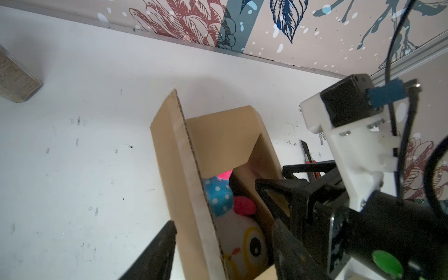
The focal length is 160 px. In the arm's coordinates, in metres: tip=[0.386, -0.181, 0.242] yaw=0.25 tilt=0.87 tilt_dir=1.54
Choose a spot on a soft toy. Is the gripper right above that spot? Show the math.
Soft toy: pixel (238, 230)
Going straight down, the gripper lands at: (183, 209)
Offset right in the image ≈ 0.071 m
Offset up in the image ≈ -0.025 m
Image right, in the arm's axes = (cos(yaw), sin(yaw)) = (cos(0.25), sin(0.25)) = (0.969, 0.247)
Image up, in the arm's axes = (-sin(yaw), cos(yaw)) = (-0.247, 0.969)
Move = offset right × image right + offset up × image up = 0.071 × (0.969, 0.247) + (-0.025) × (-0.247, 0.969) = (0.075, -0.007) m
Target = tip + move = (0.386, -0.181) + (0.075, -0.007) = (0.461, -0.188) m
Distance to move = √(0.075² + (-0.007)²) = 0.075 m
Lined up (within 0.02 m)? 0.075 ≥ 0.02, so no
